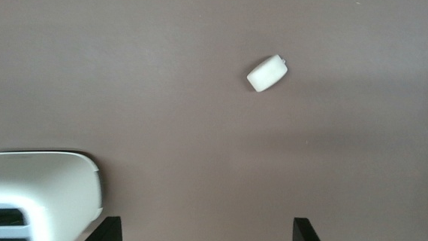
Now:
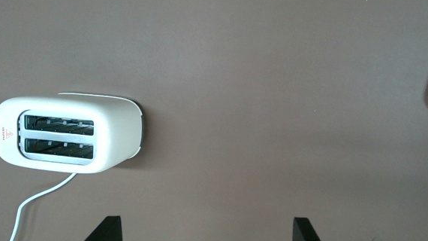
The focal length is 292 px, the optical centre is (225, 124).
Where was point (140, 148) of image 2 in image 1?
[101, 210]
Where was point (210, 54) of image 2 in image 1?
[173, 87]
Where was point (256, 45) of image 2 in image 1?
[229, 70]
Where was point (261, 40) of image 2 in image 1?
[235, 63]
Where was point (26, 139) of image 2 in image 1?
out of view
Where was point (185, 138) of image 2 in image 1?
[155, 190]
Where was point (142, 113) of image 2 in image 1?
[96, 167]
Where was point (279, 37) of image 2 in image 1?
[256, 58]
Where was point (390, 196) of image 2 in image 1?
[399, 227]
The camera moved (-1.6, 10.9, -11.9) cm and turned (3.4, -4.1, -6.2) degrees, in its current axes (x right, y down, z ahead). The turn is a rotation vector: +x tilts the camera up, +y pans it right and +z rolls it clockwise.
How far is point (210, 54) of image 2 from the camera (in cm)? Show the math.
Match in image 1: (173, 87)
Lens distortion: small
Corrected for the turn = (173, 87) rotated by (-3.4, 4.1, 6.2) degrees = (198, 101)
Parallax in y = 101 - 54 = 47 px
Pixels from centre = 101 - 124 = -23 px
Depth = (focal length * move down - pixels from centre * move ahead) / parallax = (292 * 10.9 - (-23) * (-11.9)) / 47 = (3182.8 - 273.7) / 47 = 2909.1 / 47 = 61.9 cm
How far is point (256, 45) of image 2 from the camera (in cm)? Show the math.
Match in image 1: (229, 70)
Lens distortion: small
Corrected for the turn = (229, 70) rotated by (-3.4, 4.1, 6.2) degrees = (255, 89)
Parallax in y = 89 - 45 = 44 px
Pixels from centre = 89 - 124 = -35 px
Depth = (focal length * move down - pixels from centre * move ahead) / parallax = (292 * 10.9 - (-35) * (-11.9)) / 44 = (3182.8 - 416.5) / 44 = 2766.3 / 44 = 62.9 cm
